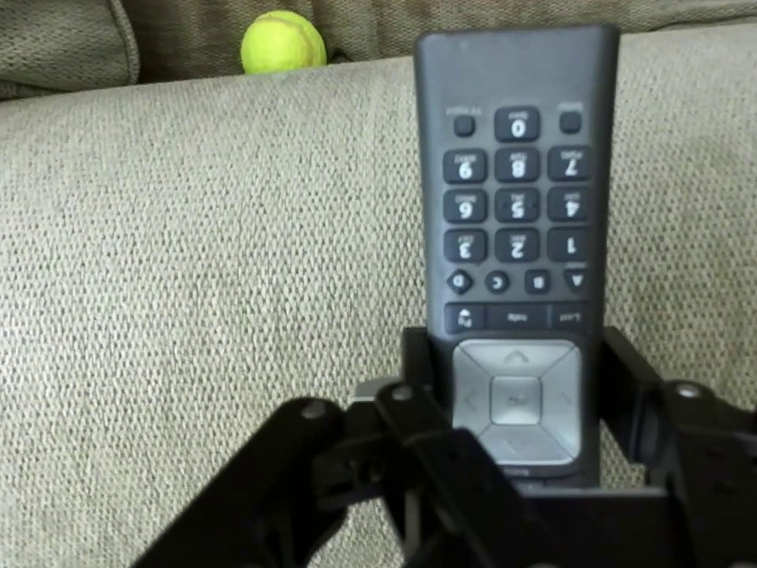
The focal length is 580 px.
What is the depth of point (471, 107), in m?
0.143
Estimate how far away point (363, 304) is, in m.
0.217
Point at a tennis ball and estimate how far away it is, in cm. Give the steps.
Position in the image: (282, 42)
Opposite edges: (241, 45), (319, 35)
Size in the image = sqrt((319 - 241)**2 + (45 - 35)**2) = 79 px
Real size ~ 6.0 cm
Distance = focal length * real size / size in the image = 580 * 6.0 / 79 = 44.1 cm
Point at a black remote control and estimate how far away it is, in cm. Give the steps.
Position in the image: (514, 84)
Opposite edges: (425, 248), (605, 257)
Size in the image = sqrt((605 - 425)**2 + (257 - 248)**2) = 180 px
Real size ~ 4.6 cm
Distance = focal length * real size / size in the image = 580 * 4.6 / 180 = 14.8 cm
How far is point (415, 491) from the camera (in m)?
0.101
